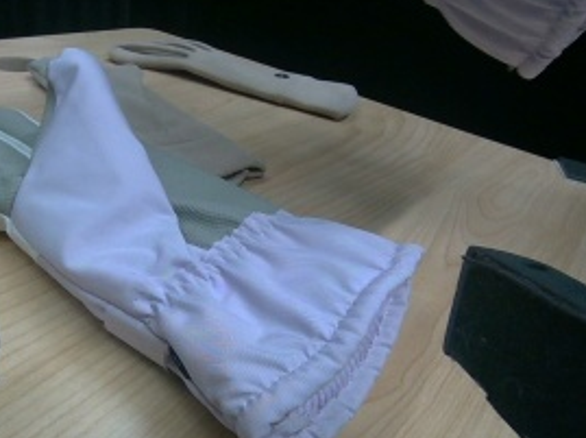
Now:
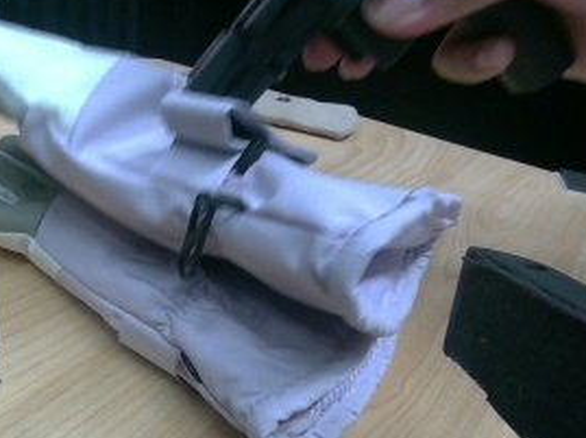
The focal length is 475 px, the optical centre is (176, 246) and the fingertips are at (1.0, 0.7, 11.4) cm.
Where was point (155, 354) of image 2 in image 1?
[143, 345]
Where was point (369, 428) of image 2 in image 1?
[368, 421]
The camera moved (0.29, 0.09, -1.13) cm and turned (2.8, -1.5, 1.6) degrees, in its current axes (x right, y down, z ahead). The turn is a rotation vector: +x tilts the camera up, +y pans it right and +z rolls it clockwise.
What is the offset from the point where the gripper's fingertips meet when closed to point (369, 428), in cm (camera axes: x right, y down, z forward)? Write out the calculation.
In image 1: (368, 421)
Lens distortion: small
Without the rotation = (368, 421) rotated by (-2.8, 1.5, -1.6) degrees = (392, 444)
Disparity in x = 392 - 369 = 23 px
Pixels from centre = 392 - 176 = 216 px
Depth = (focal length · move right - pixels from centre · move ahead) / disparity = (475 · 0.29 - 216 · (-1.13)) / 23 = (137.75 - (-244.08)) / 23 = 381.83 / 23 = 16.6 cm
Right of the camera = (x - centre x) · depth / focal length = (369 - 176) · 16.6 / 475 = 6.7 cm
Down from the camera = (y - centre y) · depth / focal length = (428 - 246) · 16.6 / 475 = 6.4 cm
From the fingertips = (right, down, depth) - fingertips = (6.7, 6.4, 16.6) - (1.0, 0.7, 11.4) = (5.7, 5.7, 5.2) cm
Would the fingertips close on that exact spot? no
